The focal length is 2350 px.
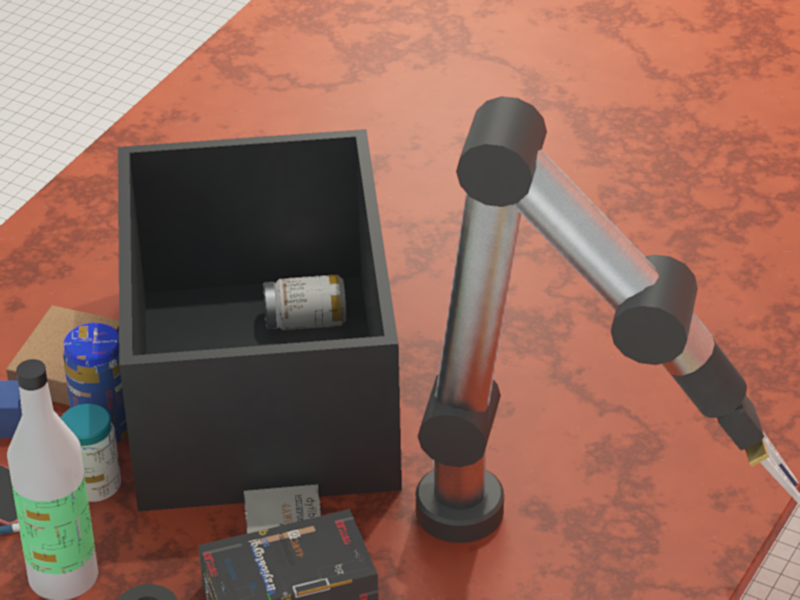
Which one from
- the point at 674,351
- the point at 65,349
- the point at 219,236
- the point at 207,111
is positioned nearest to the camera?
the point at 674,351

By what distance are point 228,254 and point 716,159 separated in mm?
688

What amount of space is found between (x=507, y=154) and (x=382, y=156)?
3.015ft

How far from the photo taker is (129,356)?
2.525m

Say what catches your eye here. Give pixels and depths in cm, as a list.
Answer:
- bottle [50, 494]: 245.2 cm

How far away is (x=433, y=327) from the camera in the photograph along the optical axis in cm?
289.3

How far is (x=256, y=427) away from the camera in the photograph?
2591 millimetres

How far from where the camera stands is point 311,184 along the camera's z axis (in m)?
2.868

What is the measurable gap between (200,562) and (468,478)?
30.5cm

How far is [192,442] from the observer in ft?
8.516

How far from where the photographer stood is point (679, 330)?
2.293 meters

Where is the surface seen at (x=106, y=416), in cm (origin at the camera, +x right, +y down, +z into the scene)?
(-32.8, 13.0, 262.6)

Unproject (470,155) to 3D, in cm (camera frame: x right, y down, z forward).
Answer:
(6.8, -13.9, 227.0)

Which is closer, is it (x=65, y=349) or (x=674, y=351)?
(x=674, y=351)

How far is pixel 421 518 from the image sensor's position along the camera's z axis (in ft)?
8.573

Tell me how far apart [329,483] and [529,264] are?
18.92 inches

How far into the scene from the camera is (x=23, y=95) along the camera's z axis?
15.722 ft

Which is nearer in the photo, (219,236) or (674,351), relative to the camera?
(674,351)
